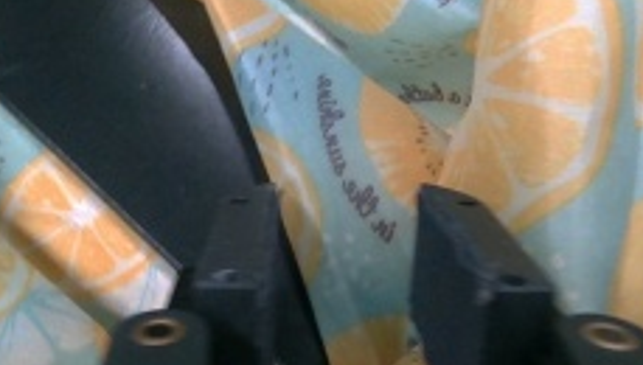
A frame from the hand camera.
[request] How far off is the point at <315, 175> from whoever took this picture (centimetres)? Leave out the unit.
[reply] 12.8
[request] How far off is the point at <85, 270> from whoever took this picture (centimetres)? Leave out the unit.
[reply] 16.5
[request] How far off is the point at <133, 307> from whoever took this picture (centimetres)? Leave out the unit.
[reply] 16.1
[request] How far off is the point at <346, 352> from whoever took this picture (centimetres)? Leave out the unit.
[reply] 12.3
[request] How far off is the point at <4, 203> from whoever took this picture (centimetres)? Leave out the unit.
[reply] 17.1
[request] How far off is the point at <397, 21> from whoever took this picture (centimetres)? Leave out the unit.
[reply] 13.4
